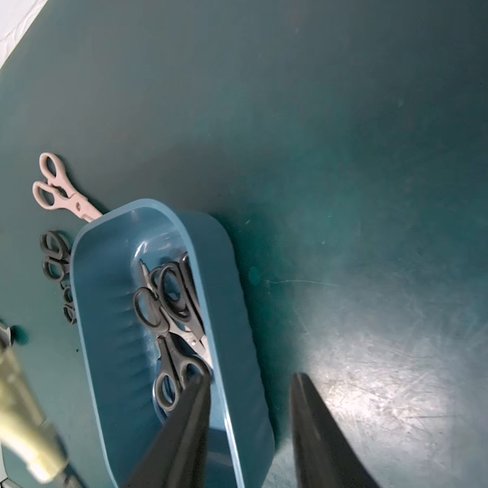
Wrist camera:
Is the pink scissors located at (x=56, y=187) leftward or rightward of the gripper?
Left.
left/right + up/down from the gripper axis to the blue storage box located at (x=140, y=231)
Left by 0.102 metres; down by 0.031 metres.
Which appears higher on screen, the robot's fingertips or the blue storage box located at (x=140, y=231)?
The blue storage box located at (x=140, y=231).
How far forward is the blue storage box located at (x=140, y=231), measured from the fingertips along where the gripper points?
0.193 metres.
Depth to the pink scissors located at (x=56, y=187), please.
0.389 metres.
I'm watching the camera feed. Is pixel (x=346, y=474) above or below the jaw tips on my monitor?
Below.
